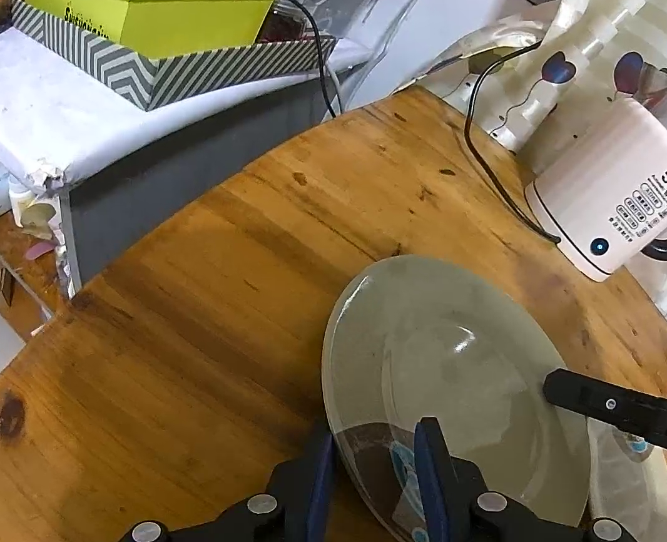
### which one is more distant the surface at (388, 338) or the surface at (445, 533)
the surface at (388, 338)

### Is the separation between the surface at (497, 138) and the camera under 40 centimetres? Write 1 for yes and 0 for no.
0

### Work out how far the surface at (629, 455) is from the camera's viewpoint.
18.6 centimetres

### Less than 50 centimetres from the camera: is that where the surface at (351, 240) is? Write 1 for yes and 0 for no.
1

### Work out how far the surface at (92, 316) is from the camera's viewpoint.
12.5 centimetres

